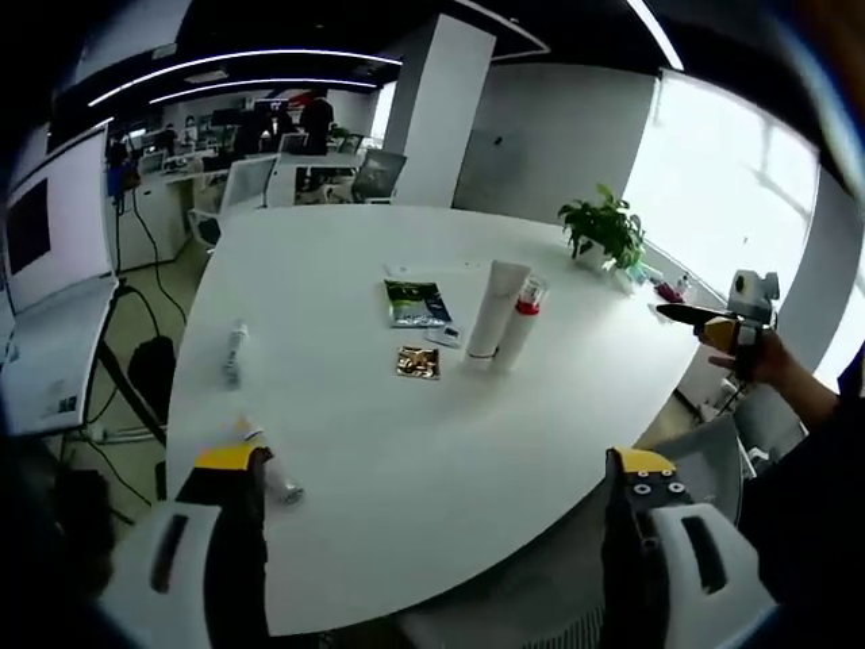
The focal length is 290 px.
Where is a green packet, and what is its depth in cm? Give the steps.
Location: (419, 307)
Endpoints: (389, 304), (443, 304)
Size in the image = 443 − 389 = 54 px
Physical size ≈ 10.9 cm
Depth = focal length × physical size ÷ size in the image = 290 × 10.9 ÷ 54 = 58.5 cm
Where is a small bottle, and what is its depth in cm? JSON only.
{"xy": [527, 307], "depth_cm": 39.2}
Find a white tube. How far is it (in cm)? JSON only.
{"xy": [506, 283], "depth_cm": 36.0}
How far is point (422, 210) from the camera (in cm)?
115.7
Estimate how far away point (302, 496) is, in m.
0.24
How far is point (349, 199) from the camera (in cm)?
212.5
